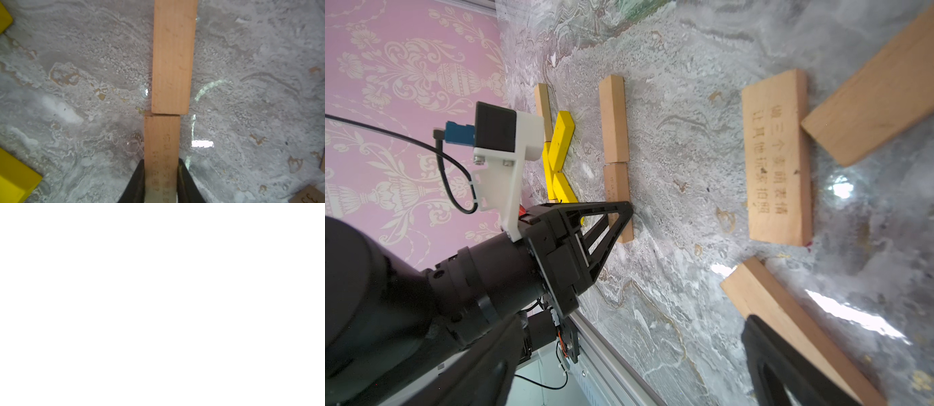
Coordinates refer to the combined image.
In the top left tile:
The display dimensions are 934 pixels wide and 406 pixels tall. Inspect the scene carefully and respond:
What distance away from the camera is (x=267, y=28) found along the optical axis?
7.9 cm

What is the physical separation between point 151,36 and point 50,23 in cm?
7.0

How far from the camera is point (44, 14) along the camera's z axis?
0.251 feet

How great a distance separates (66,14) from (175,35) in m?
0.08

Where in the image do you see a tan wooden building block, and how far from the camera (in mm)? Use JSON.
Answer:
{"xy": [161, 136], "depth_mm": 77}

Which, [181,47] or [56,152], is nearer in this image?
[181,47]

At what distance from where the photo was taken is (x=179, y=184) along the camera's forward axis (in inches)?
3.03

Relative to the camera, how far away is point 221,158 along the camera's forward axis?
0.10 m

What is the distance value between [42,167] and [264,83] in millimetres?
192

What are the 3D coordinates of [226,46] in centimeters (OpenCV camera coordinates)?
(4.7, -3.6, 8.1)

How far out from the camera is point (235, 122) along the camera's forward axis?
91mm

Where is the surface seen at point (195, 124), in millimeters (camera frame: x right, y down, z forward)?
(28, 18, 91)

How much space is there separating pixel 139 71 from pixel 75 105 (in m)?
0.06

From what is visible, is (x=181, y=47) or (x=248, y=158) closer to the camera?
(x=181, y=47)

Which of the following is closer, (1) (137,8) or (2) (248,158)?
(1) (137,8)

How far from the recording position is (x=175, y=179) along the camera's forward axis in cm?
8.3

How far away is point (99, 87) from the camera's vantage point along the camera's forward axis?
86 millimetres

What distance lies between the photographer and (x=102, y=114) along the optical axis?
89 millimetres
